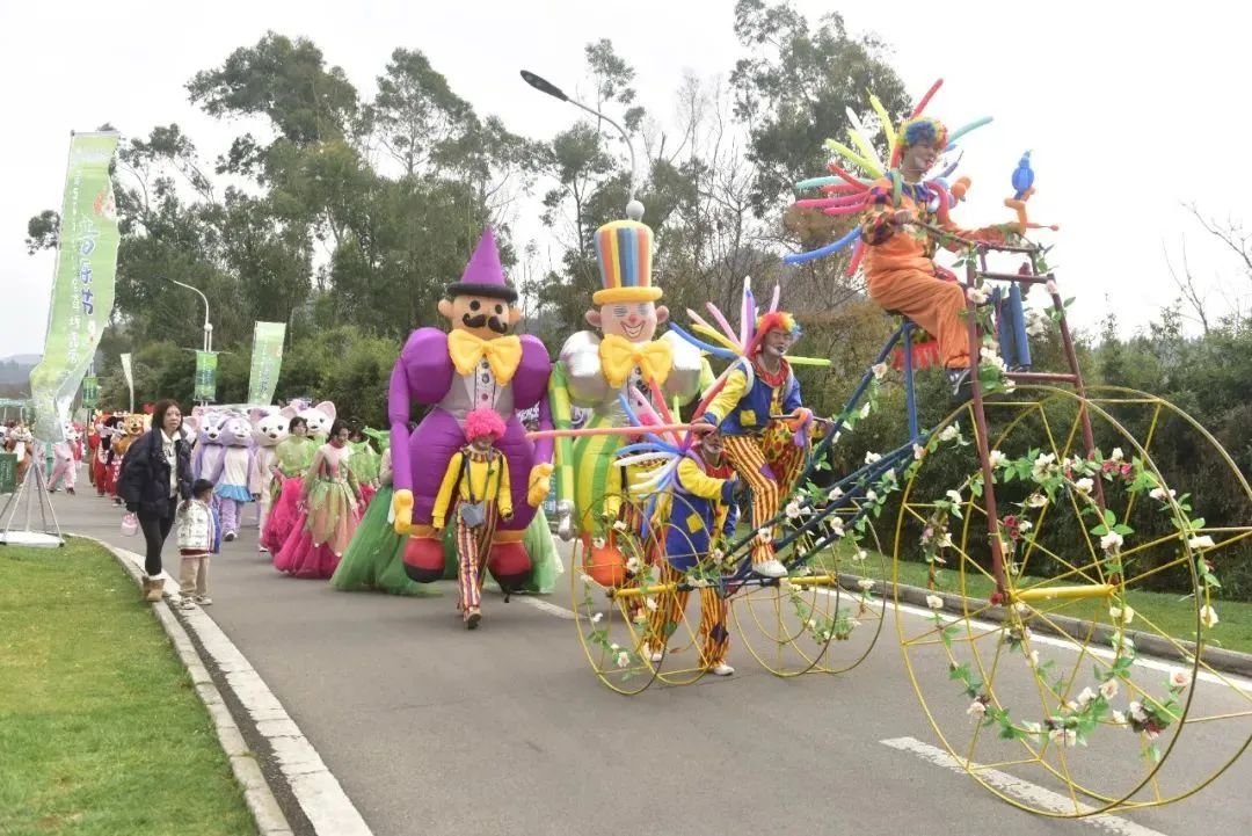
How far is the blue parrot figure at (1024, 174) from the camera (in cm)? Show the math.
Endpoints: (1024, 152), (1024, 197)
True size ≈ 19.0 cm
Size in the image = 197 − 152 = 45 px
Focal length ≈ 1100 px
Depth = focal length × true size / size in the image = 1100 × 19.0 / 45 = 464.4 cm
